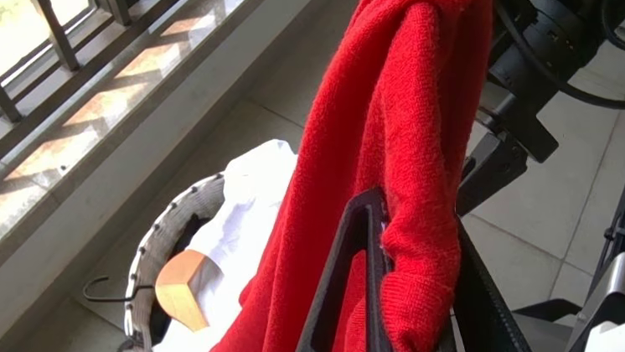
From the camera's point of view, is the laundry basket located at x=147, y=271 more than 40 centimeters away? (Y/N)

Y

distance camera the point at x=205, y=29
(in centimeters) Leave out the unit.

111.0

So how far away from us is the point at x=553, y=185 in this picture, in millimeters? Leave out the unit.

1282

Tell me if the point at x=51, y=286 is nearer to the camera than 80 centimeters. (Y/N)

N

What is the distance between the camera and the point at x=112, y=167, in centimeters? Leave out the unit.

103.1

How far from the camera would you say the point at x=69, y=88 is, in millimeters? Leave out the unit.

954

